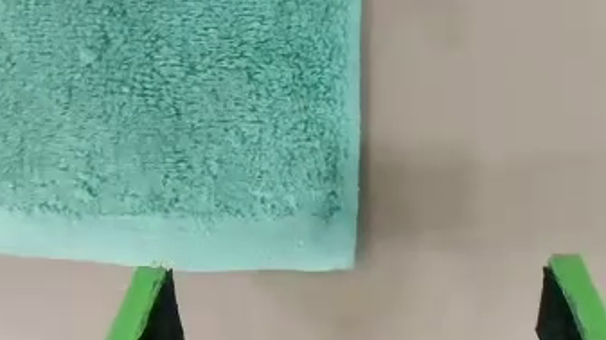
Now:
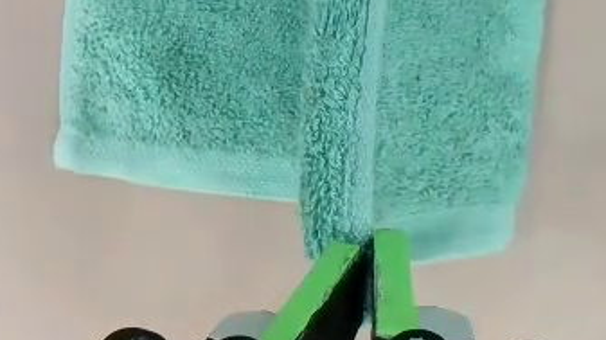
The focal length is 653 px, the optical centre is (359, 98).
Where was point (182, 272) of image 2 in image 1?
out of view
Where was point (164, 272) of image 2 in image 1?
out of view
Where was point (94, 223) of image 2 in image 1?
out of view
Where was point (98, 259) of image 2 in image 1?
out of view
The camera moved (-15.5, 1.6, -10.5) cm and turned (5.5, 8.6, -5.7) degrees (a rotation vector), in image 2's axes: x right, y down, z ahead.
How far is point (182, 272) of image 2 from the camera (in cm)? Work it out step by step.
Same point in image 1: out of view, so can't triangulate
Depth by eye ≈ 26.8 cm
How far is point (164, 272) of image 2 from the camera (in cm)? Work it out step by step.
Same point in image 1: out of view, so can't triangulate
Depth by eye ≈ 26.7 cm
